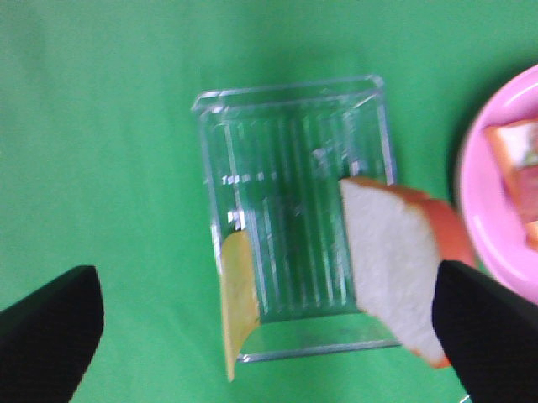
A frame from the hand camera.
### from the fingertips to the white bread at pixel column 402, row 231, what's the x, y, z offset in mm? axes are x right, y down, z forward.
79, -4, 122

